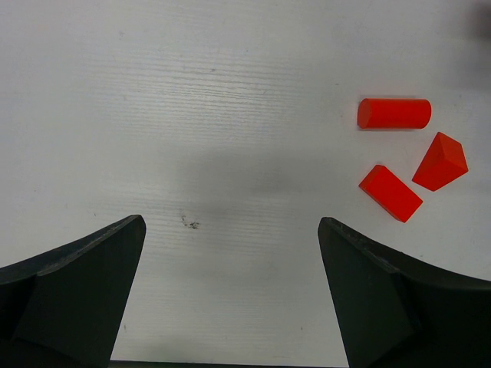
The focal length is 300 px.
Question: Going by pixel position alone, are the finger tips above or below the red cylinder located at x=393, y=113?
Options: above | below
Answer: below

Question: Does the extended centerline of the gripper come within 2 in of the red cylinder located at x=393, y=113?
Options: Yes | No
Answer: No

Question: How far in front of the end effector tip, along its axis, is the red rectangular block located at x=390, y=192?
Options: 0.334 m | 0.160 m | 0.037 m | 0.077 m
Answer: 0.077 m

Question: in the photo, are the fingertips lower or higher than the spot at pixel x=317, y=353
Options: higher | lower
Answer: higher

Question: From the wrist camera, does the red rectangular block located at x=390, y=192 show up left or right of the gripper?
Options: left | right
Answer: right

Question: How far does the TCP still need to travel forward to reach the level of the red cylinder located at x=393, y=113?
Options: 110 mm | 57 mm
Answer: 110 mm

